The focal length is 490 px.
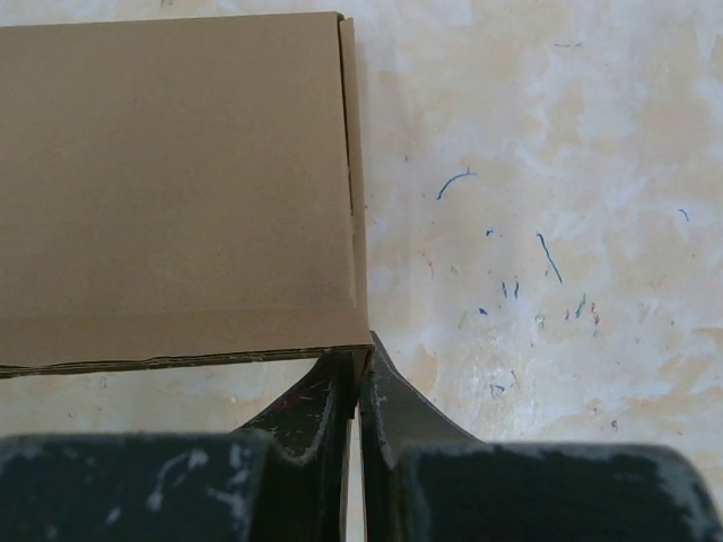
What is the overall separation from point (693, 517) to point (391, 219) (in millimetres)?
192

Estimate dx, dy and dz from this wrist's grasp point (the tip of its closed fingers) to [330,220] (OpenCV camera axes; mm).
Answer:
(-9, -39, 19)

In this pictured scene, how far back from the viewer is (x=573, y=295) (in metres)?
0.216

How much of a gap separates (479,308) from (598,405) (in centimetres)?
6.8

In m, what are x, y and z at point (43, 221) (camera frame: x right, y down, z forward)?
(-0.115, -0.018, 0.177)

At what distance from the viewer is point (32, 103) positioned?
7.32 inches

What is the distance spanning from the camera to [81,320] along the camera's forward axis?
170mm

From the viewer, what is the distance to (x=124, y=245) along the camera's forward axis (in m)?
0.172

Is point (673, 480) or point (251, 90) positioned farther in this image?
point (251, 90)

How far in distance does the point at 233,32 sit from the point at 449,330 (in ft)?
0.485

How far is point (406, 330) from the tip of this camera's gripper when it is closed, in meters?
0.069

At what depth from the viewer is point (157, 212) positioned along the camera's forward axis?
6.79 inches

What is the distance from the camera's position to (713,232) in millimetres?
219

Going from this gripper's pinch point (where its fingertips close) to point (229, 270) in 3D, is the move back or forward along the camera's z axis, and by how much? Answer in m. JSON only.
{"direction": "forward", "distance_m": 0.019}

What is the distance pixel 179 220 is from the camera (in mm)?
171

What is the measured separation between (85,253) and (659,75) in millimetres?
257

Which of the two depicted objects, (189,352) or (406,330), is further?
(406,330)

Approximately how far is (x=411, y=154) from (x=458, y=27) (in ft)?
0.210

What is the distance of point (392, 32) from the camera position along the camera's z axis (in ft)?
0.736

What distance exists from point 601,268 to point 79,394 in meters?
0.236

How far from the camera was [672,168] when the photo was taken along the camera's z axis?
0.221 meters

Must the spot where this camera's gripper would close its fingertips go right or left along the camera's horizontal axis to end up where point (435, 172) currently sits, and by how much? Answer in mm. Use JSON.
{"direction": "right", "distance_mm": 35}

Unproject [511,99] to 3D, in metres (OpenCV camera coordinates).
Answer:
(0.069, -0.078, 0.222)

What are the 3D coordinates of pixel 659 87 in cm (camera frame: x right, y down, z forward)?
(13.9, -8.5, 22.3)

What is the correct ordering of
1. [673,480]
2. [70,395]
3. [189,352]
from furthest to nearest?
[70,395]
[189,352]
[673,480]

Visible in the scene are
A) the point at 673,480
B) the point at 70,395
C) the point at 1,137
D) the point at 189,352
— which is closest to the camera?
the point at 673,480
